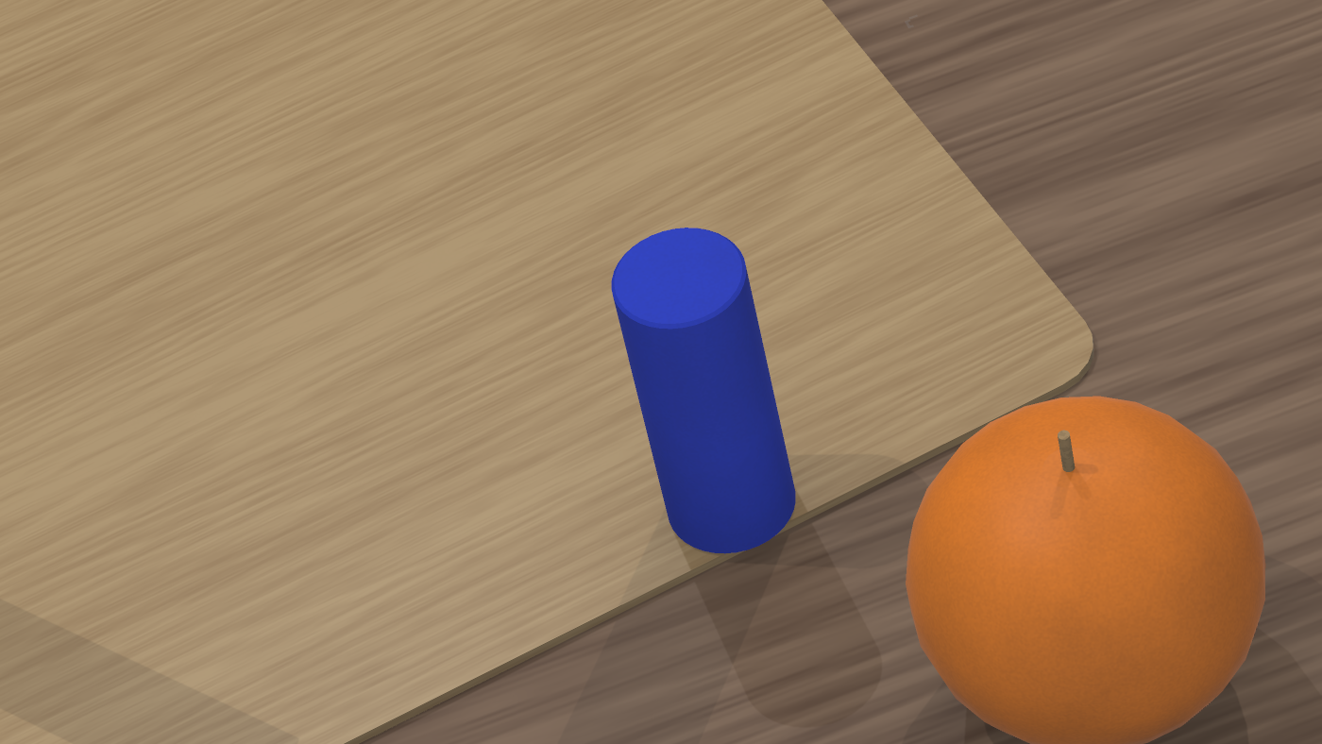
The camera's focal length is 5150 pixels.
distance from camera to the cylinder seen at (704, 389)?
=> ~109.2 centimeters
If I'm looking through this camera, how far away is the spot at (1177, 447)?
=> ~105.4 centimeters
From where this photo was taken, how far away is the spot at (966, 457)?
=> ~106.1 centimeters
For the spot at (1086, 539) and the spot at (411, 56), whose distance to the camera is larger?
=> the spot at (411, 56)
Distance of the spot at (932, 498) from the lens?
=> ~106.3 centimeters
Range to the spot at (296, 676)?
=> ~113.0 centimeters
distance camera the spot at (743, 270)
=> ~108.5 centimeters
